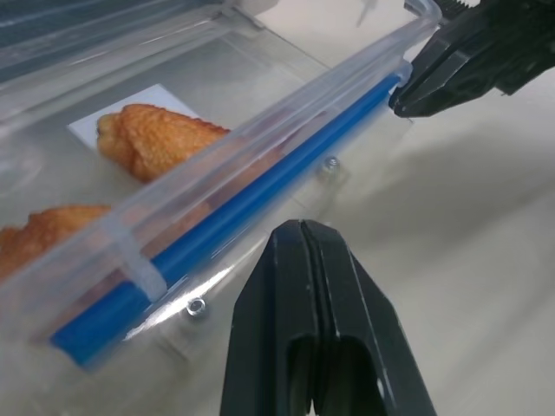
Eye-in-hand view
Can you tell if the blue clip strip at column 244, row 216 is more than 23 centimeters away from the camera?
nope
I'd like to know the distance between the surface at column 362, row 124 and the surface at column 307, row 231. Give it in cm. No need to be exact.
approximately 8 centimeters
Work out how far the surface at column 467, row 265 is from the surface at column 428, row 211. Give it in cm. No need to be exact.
approximately 3 centimeters
